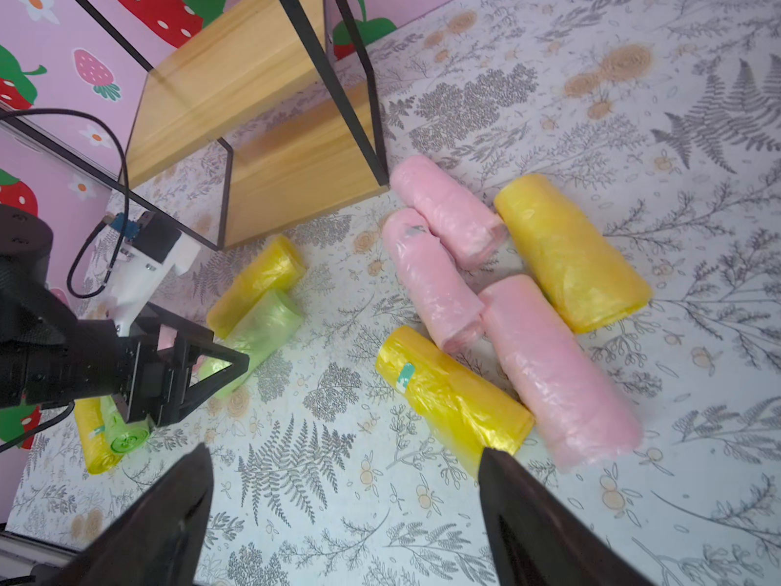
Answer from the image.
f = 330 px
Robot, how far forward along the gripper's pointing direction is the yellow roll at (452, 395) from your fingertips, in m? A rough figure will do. 0.14 metres
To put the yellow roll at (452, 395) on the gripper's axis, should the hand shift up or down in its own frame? Down
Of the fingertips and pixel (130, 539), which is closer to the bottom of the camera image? Pixel (130, 539)
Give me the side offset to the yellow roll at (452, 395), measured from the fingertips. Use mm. Right: 90 millimetres
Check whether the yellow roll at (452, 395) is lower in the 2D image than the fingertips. No
